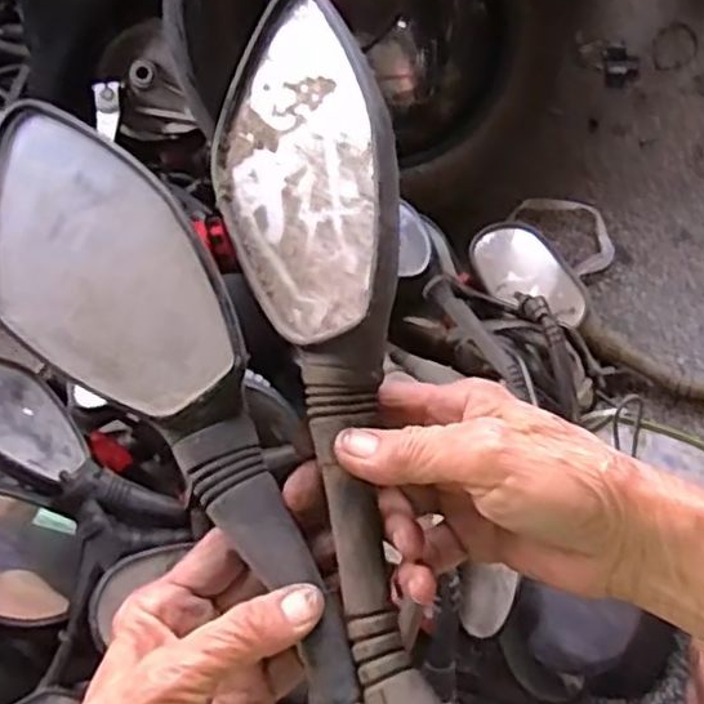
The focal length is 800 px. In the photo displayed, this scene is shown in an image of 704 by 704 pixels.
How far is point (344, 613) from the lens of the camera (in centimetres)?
31.4

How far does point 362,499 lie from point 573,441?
0.085m

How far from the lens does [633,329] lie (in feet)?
2.646

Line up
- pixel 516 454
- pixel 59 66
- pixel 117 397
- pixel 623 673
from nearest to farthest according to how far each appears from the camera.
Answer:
pixel 516 454
pixel 117 397
pixel 623 673
pixel 59 66

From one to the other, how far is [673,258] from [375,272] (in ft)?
2.096

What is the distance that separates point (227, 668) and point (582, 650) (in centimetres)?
35.3

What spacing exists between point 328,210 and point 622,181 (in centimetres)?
66.8

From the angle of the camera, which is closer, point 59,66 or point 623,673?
point 623,673

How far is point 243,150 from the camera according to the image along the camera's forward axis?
0.349 meters

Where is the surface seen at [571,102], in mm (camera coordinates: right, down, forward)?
(263, -297, 929)

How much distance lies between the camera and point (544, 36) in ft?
2.610

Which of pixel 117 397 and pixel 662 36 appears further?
pixel 662 36

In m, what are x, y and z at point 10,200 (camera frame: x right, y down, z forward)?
(-0.141, -0.064, 0.352)

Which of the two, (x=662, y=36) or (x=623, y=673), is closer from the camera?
(x=623, y=673)

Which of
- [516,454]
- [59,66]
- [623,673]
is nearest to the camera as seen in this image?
[516,454]

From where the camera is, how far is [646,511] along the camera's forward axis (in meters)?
0.269

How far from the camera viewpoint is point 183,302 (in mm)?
329

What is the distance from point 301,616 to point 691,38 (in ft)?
3.056

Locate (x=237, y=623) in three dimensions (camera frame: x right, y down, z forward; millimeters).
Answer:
(-40, 99, 298)

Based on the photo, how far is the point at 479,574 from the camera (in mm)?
609

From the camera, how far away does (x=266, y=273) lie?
1.102 ft

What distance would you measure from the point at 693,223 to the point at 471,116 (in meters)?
0.273

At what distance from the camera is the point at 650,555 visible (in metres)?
0.272
